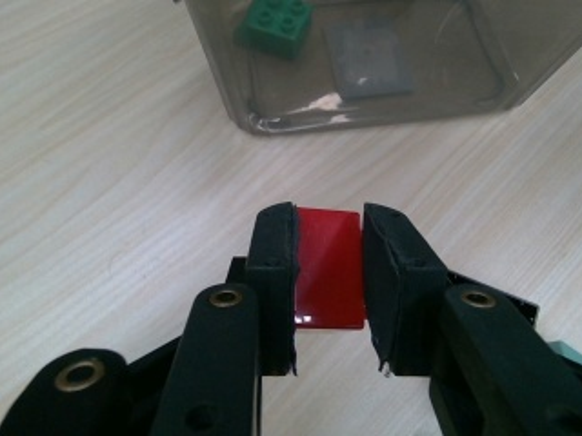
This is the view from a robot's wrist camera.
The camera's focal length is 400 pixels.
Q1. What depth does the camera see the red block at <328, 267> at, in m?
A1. Roughly 0.106 meters.

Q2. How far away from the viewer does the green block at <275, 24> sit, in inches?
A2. Roughly 6.4 inches.

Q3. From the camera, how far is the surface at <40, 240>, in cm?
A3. Roughly 22.5 centimeters from the viewpoint.

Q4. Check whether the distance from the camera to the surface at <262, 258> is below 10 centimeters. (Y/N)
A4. Y.

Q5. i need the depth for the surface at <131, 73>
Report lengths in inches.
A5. Roughly 10.8 inches from the viewpoint.

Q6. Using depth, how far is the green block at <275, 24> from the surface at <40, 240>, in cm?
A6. Roughly 17.7 centimeters in a straight line.

